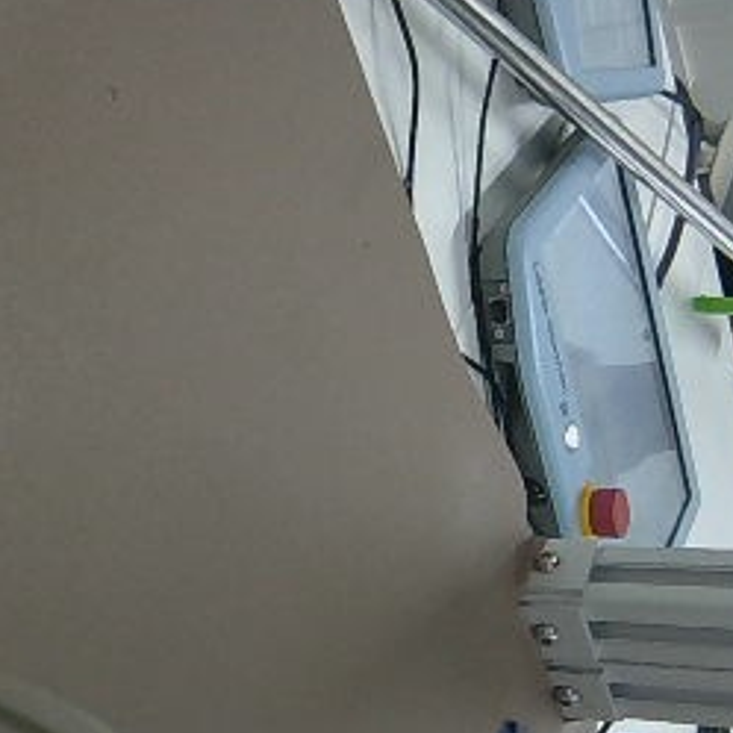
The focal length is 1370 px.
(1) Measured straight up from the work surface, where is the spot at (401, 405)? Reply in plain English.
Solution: Relative to the work surface, the height of the spot at (401, 405) is 0.0cm.
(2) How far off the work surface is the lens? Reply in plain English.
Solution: The lens's height over the work surface is 19.1cm.
